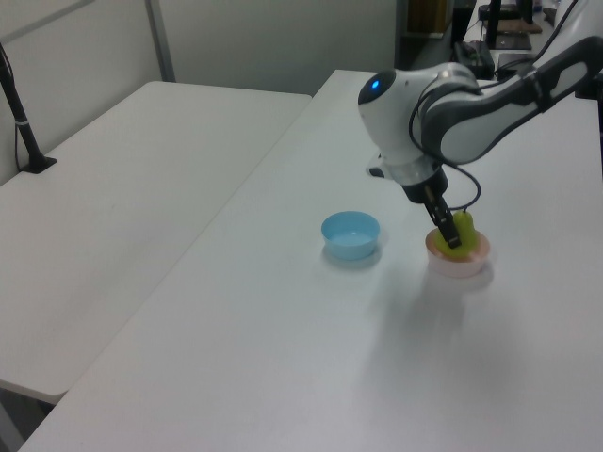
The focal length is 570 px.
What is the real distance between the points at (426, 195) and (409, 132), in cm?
13.3
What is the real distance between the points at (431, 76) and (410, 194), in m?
0.21
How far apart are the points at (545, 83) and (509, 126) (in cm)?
7.0
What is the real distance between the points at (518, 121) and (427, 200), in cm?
22.8
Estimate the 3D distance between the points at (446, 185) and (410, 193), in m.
0.06
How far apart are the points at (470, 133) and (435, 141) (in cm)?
4.7
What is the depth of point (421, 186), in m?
0.95
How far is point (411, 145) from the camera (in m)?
0.89
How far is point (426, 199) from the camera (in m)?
0.96
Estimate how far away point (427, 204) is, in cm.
97.1
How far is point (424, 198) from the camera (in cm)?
96.1
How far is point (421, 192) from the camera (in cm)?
95.3
